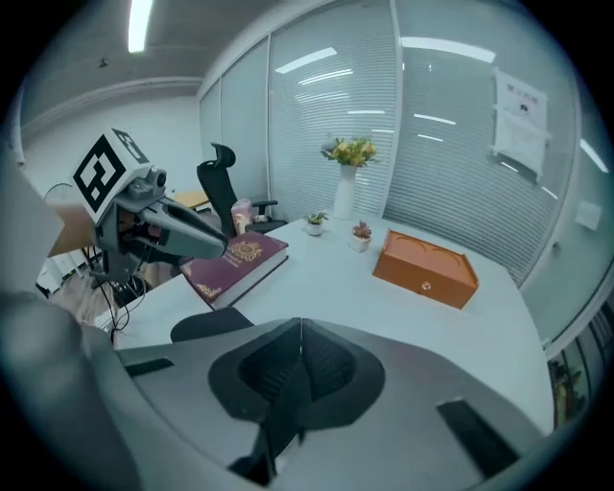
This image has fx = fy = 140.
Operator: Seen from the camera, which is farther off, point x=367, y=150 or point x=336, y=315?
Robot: point x=367, y=150
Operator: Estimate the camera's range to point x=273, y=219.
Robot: 155.3 cm
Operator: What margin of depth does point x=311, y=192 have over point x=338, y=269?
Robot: 79.0 cm
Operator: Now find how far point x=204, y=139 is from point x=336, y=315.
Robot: 326.4 cm
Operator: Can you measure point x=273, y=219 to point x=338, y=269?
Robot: 132.2 cm
